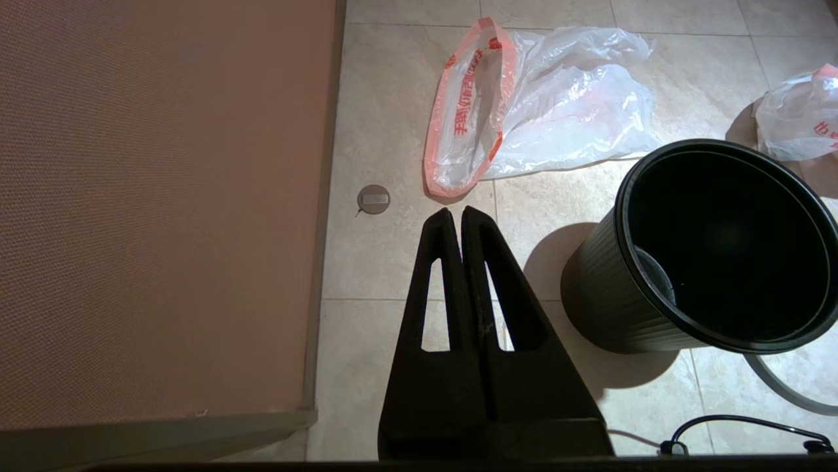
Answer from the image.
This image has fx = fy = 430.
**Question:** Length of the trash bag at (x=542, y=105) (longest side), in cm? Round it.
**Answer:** 42

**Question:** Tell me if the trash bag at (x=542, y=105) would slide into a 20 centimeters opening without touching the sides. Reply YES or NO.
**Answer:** NO.

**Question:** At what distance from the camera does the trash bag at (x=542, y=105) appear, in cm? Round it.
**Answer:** 84

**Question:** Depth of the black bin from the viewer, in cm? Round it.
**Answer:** 65

